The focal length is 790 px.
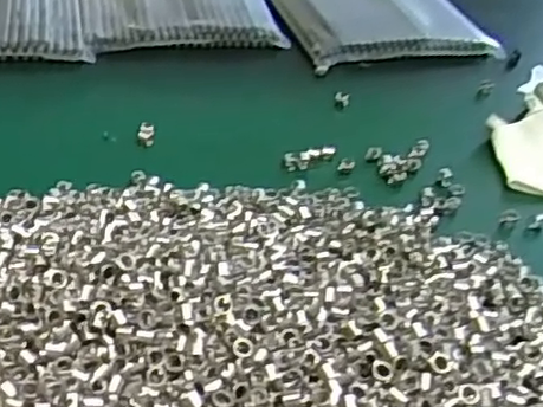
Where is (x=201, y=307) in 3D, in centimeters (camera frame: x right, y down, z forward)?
(-3.8, 5.6, 42.6)

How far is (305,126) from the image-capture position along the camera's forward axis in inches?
25.36

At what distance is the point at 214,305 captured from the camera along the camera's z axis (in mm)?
429

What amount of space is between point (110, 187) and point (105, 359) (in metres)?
0.157

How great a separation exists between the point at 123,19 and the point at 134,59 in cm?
5.8

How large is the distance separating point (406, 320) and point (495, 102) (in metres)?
0.341

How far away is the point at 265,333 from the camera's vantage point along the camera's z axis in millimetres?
426

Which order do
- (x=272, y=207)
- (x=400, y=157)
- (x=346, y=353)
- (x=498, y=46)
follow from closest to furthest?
1. (x=346, y=353)
2. (x=272, y=207)
3. (x=400, y=157)
4. (x=498, y=46)

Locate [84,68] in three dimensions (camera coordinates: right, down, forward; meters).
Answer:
(-0.163, -0.118, 0.676)

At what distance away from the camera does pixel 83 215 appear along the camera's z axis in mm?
487

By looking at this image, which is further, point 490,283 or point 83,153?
point 83,153

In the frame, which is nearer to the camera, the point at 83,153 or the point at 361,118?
the point at 83,153

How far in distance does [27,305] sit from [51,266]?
2.8 cm

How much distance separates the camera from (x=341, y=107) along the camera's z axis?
68.6 centimetres

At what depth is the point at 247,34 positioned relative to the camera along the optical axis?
746mm

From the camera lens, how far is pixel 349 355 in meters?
0.423

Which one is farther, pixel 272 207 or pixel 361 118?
pixel 361 118

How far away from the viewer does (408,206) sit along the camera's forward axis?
1.846ft

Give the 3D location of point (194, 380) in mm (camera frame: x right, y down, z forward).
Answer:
(-39, 88, 395)

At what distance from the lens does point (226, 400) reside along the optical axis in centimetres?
38.7

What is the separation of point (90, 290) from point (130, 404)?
0.073m

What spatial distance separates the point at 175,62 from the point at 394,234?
0.963 ft

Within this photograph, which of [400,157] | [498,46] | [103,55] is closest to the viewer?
[400,157]
